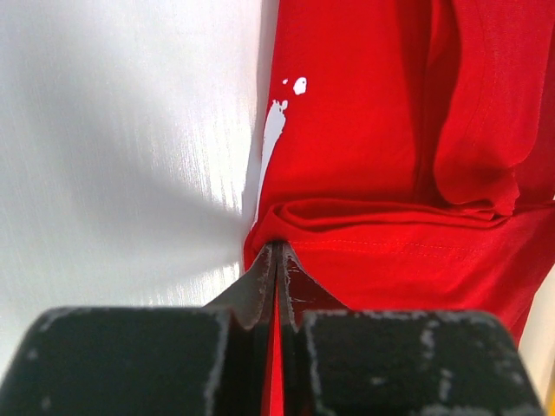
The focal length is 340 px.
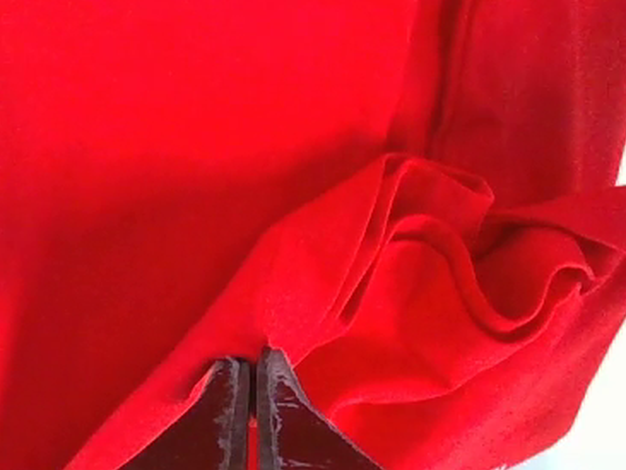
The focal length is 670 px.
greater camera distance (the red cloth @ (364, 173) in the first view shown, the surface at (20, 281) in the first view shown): red cloth @ (364, 173) in the first view shown
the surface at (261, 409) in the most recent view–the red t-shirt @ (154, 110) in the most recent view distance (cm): 8.8
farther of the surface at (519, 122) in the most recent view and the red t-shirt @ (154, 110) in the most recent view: surface at (519, 122) in the most recent view
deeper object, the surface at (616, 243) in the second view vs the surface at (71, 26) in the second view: surface at (616, 243) in the second view
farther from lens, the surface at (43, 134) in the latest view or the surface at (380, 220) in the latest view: surface at (380, 220) in the latest view
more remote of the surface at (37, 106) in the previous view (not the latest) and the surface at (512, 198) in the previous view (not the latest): surface at (512, 198) in the previous view (not the latest)
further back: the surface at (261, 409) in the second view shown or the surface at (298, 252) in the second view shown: surface at (298, 252) in the second view shown
